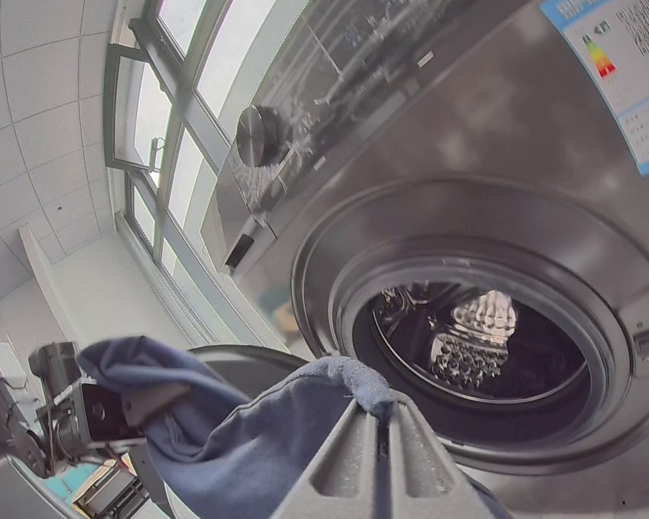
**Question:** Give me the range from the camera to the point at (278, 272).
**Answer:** 35.7 centimeters

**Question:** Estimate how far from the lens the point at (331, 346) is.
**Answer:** 39.6 centimeters

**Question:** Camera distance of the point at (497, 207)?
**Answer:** 14.9 centimeters

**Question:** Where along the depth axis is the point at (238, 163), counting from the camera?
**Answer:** 29.9 centimeters

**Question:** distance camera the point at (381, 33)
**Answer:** 12.9 centimeters

